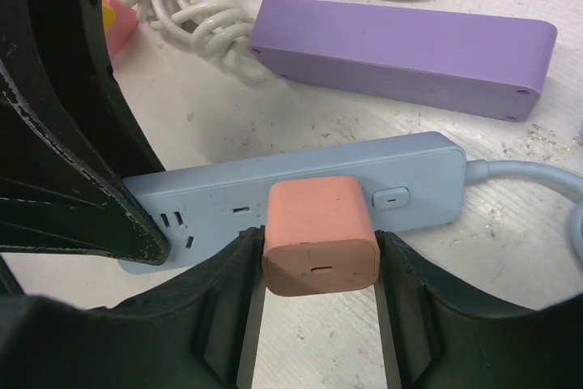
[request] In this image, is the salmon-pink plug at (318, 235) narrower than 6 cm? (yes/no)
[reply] Yes.
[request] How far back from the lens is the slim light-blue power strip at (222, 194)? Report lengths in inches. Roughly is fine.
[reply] Roughly 6 in.
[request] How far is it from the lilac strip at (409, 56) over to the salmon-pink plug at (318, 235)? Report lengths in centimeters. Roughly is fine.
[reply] Roughly 10 cm.
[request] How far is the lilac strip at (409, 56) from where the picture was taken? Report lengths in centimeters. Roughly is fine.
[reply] Roughly 17 cm.
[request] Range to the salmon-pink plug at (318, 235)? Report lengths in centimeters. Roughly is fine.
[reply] Roughly 12 cm.
